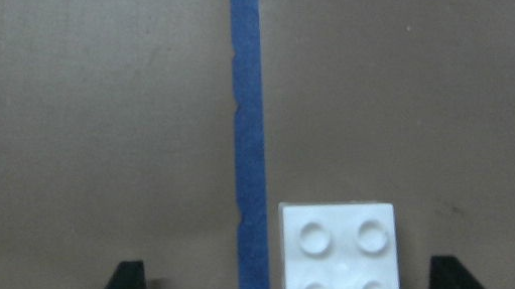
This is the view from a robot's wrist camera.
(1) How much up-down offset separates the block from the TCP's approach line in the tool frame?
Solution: 0.7 inches up
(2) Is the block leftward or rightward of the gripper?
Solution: right
